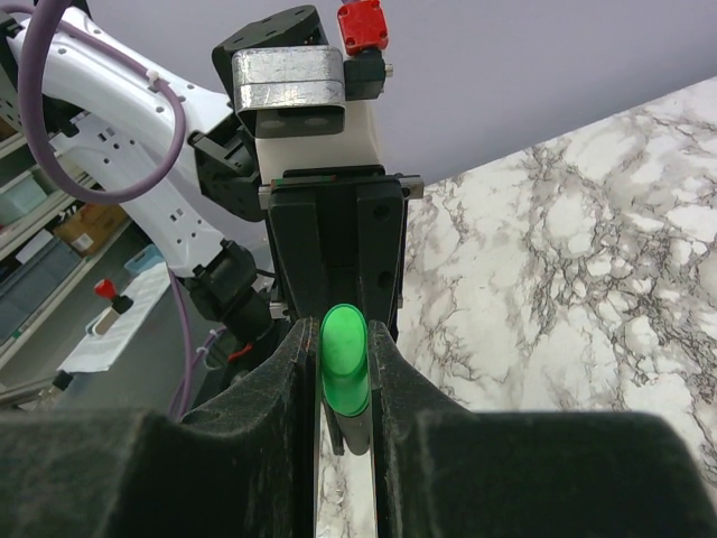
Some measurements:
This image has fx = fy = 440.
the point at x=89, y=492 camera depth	0.031m
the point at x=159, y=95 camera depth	0.332m
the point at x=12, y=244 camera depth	1.936m
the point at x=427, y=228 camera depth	0.629m
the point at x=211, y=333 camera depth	0.689m
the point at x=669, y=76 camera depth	0.623m
